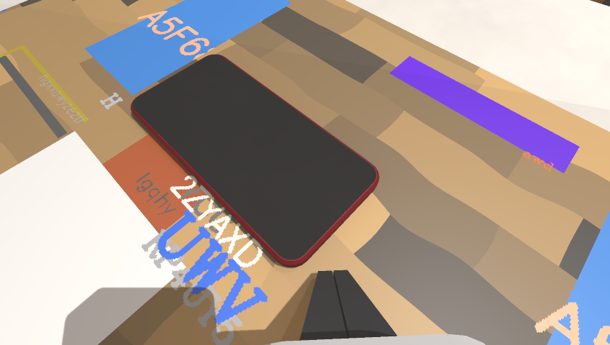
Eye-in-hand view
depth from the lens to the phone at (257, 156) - 16.8cm.
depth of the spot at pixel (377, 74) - 21.5cm.
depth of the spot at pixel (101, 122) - 19.2cm.
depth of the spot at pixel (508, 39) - 23.7cm.
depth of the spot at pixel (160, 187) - 16.8cm.
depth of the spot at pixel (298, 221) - 14.8cm.
